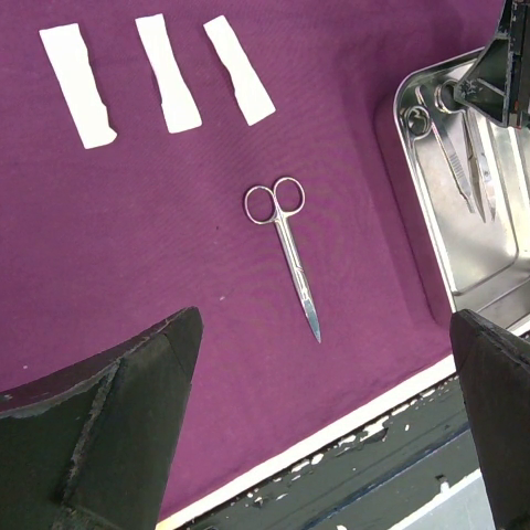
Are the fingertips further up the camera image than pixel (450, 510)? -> Yes
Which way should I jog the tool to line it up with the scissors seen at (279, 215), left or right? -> Left
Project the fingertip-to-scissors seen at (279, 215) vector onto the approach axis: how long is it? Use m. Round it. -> Roughly 0.16 meters
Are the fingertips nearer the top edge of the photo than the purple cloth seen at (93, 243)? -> No
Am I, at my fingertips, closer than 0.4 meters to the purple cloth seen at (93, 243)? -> Yes
